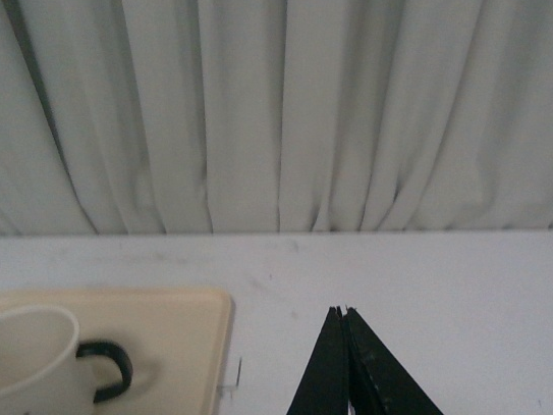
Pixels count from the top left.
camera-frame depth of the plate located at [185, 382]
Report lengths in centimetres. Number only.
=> 39.2
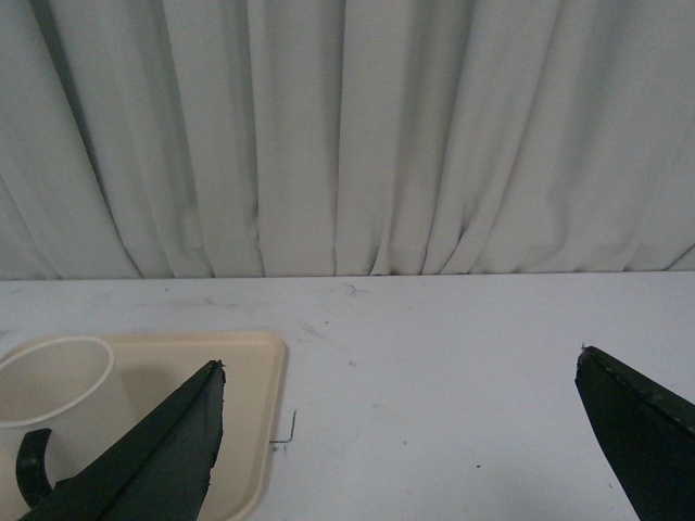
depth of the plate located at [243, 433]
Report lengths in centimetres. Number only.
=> 39.5
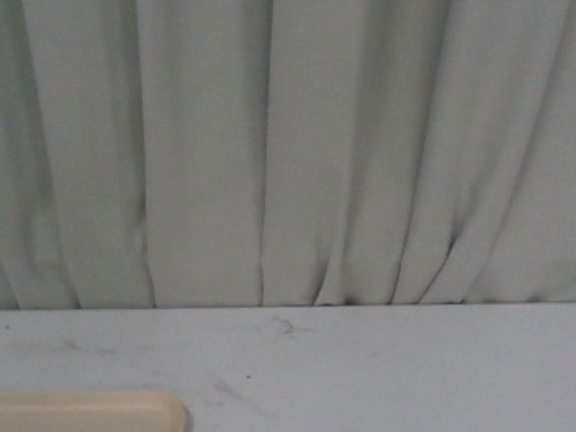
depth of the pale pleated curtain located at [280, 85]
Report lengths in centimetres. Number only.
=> 49.9
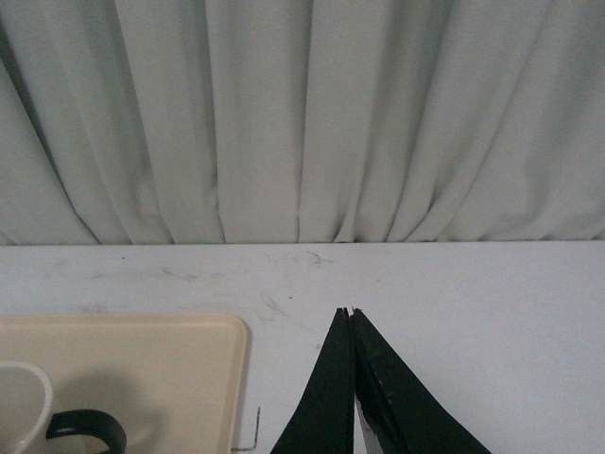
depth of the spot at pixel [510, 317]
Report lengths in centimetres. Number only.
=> 42.2
